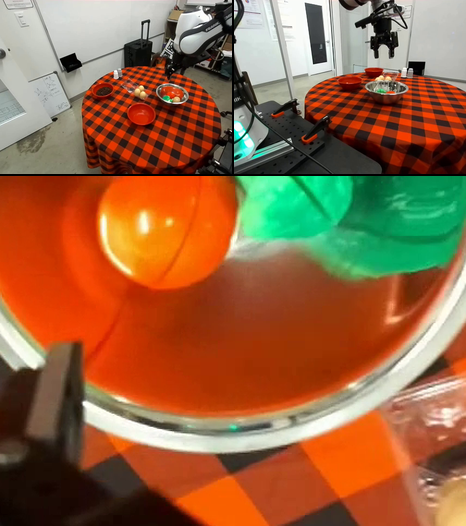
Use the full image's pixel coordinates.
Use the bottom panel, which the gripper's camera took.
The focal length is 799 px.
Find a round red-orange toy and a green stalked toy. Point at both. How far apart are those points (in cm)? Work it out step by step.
Round red-orange toy: at (165, 221), depth: about 32.3 cm
Green stalked toy: at (300, 186), depth: about 30.9 cm
Gap in the image plane: about 5.4 cm
Depth gap = 32.3 - 30.9 = 1.4 cm
Total distance = sqrt(gap in the image plane^2 + depth gap^2) = sqrt(5.4^2 + 1.4^2) = 5.6 cm
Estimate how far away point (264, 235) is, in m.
0.321
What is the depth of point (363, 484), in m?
0.410
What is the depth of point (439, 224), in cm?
29.0
